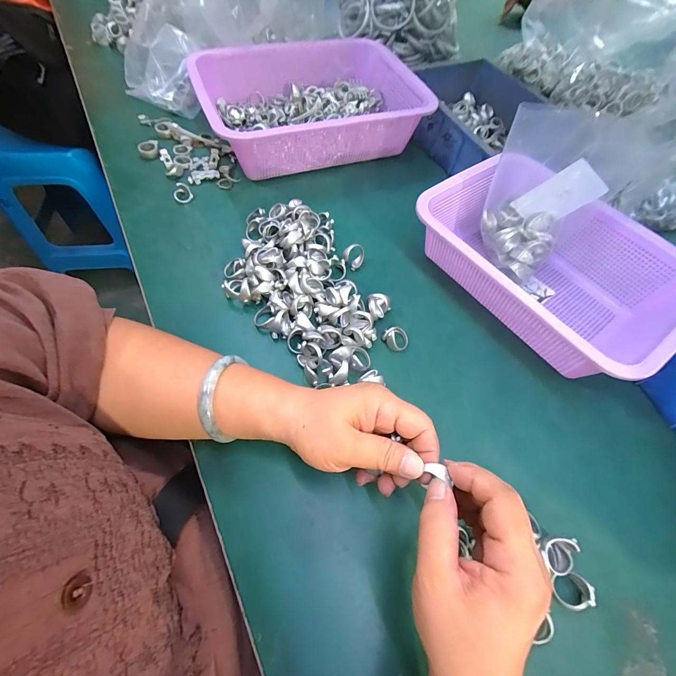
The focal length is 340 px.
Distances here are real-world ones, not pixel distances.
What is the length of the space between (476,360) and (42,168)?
1.113 metres

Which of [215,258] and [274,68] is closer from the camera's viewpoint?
[215,258]

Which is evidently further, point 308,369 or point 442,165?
point 442,165

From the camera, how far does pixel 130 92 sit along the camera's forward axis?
53.0 centimetres

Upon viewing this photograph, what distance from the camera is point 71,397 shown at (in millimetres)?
236

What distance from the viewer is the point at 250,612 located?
23.5 cm

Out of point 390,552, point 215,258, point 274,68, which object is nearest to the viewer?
point 390,552

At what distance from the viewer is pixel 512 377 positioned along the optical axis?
1.137ft

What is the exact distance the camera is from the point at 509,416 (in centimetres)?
32.4

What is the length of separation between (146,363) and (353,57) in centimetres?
58.7

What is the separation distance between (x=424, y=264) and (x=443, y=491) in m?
0.288

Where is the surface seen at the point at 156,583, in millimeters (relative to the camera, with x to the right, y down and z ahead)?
(-99, 133, 183)

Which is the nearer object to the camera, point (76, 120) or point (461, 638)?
point (461, 638)

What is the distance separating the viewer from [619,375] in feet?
0.898

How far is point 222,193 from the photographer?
45.0 cm

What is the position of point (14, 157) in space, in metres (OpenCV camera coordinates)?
(-0.784, -0.438, 0.816)

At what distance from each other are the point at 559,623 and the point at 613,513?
0.332 ft

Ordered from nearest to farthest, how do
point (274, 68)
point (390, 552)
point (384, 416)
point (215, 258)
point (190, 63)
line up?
1. point (384, 416)
2. point (390, 552)
3. point (215, 258)
4. point (190, 63)
5. point (274, 68)

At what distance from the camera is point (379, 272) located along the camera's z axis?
40.7 cm

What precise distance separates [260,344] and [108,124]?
1.454ft

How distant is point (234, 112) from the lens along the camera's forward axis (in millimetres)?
505

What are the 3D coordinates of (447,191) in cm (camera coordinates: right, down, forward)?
(12.3, -16.5, 38.0)

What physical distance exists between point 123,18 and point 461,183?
0.654 meters
